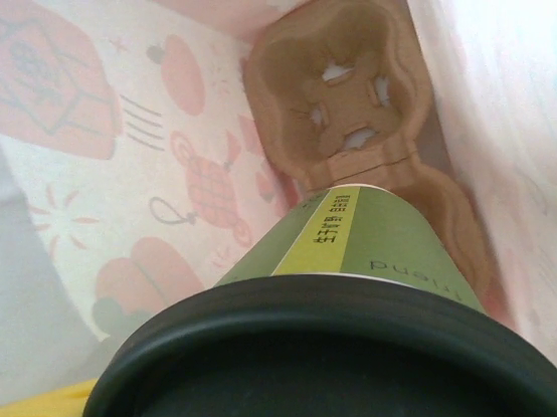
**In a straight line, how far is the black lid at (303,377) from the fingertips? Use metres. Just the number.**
0.043

